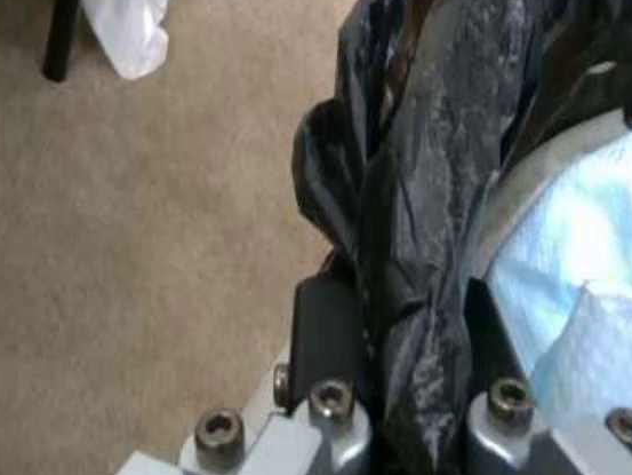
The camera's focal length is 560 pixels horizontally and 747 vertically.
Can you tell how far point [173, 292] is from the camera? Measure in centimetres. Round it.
62
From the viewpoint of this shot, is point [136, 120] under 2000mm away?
Yes.
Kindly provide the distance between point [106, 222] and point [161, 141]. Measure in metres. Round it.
0.12
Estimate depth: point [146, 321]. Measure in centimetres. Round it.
59
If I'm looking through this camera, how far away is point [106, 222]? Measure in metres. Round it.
0.62
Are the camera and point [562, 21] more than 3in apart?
Yes.
